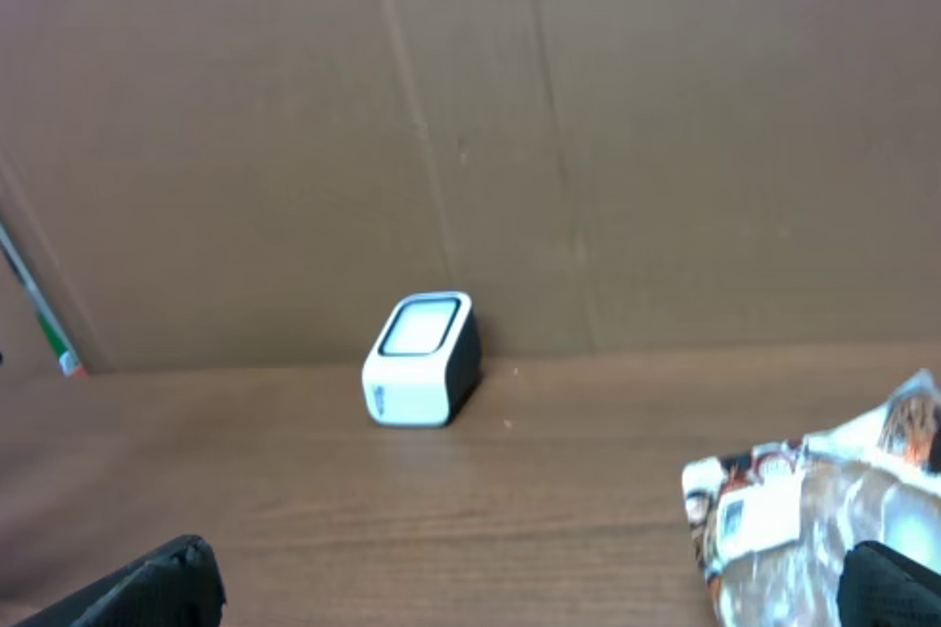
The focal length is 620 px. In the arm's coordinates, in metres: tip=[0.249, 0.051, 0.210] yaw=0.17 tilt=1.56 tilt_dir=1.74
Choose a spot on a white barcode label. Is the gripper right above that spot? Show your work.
White barcode label: at (761, 509)
Where the gripper would land: below the image
Error right in the image ≈ 0.076 m
Error up in the image ≈ 0.154 m
Image right, in the arm's axes = (cos(yaw), sin(yaw)) = (cos(0.17), sin(0.17)) = (0.986, 0.169)
Image up, in the arm's axes = (-sin(yaw), cos(yaw)) = (-0.169, 0.986)
Move = error right * image right + error up * image up = 0.076 * (0.986, 0.169) + 0.154 * (-0.169, 0.986) = (0.049, 0.165) m
Target = tip + move = (0.249, 0.051) + (0.049, 0.165) = (0.298, 0.216) m
Distance to move = sqrt(0.049^2 + 0.165^2) = 0.172 m
Lined up (within 0.02 m)? 0.172 >= 0.02, so no
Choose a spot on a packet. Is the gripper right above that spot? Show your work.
Packet: at (884, 480)
Where the gripper would land: below the image
Error right in the image ≈ 0.121 m
Error up in the image ≈ 0.135 m
Image right, in the arm's axes = (cos(yaw), sin(yaw)) = (cos(0.17), sin(0.17)) = (0.986, 0.169)
Image up, in the arm's axes = (-sin(yaw), cos(yaw)) = (-0.169, 0.986)
Move = error right * image right + error up * image up = 0.121 * (0.986, 0.169) + 0.135 * (-0.169, 0.986) = (0.096, 0.154) m
Target = tip + move = (0.249, 0.051) + (0.096, 0.154) = (0.345, 0.205) m
Distance to move = sqrt(0.096^2 + 0.154^2) = 0.181 m
Lined up (within 0.02 m)? 0.181 >= 0.02, so no
